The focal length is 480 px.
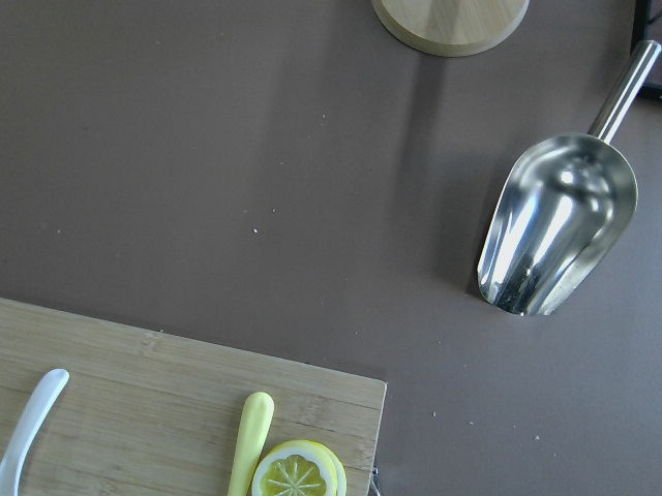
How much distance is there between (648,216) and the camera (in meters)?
0.41

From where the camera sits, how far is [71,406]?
36.2cm

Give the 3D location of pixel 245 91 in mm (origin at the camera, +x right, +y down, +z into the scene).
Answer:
(-78, -141, 434)

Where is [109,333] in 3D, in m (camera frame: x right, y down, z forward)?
(-0.174, 0.068, 0.373)

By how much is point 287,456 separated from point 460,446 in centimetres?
13.6

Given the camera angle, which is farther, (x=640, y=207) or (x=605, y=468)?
(x=640, y=207)

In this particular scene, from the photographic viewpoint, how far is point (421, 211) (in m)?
0.41

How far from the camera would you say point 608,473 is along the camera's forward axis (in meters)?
0.37

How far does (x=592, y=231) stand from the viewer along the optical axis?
1.223 ft

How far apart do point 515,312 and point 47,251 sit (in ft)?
1.28

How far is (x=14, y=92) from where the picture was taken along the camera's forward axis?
0.43 metres

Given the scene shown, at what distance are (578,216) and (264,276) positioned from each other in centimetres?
25.6

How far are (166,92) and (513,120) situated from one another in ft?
1.03

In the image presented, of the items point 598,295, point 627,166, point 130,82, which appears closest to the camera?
point 627,166

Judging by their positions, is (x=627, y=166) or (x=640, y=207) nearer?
(x=627, y=166)

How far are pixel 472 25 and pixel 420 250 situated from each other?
0.698 feet

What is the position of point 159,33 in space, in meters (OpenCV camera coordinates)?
(-0.161, -0.199, 0.445)

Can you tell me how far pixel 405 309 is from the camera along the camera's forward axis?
0.39m

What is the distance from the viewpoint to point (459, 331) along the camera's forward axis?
1.280 feet

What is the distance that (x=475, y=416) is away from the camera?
14.83 inches

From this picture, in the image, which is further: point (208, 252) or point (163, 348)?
point (208, 252)

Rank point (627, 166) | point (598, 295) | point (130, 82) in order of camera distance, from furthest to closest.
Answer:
point (130, 82) → point (598, 295) → point (627, 166)

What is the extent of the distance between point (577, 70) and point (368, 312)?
0.29 m
